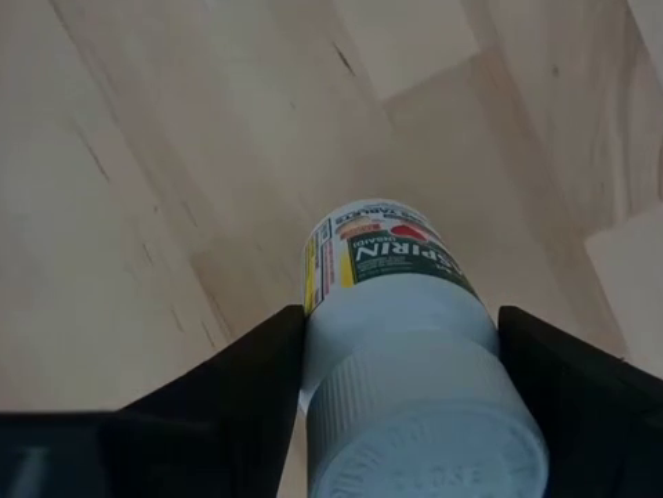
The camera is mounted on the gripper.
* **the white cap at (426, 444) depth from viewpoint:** 7.1 cm.
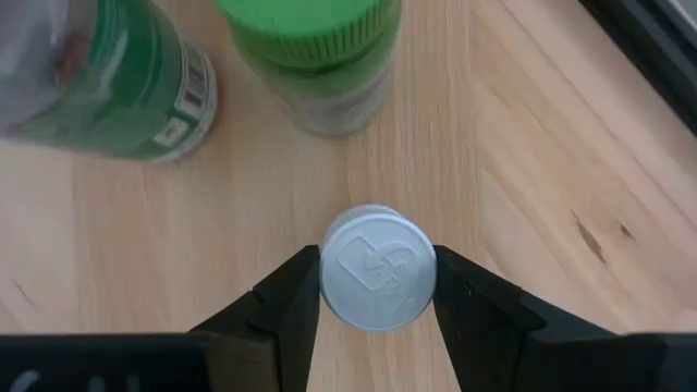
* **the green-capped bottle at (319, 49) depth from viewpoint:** 7.7 cm.
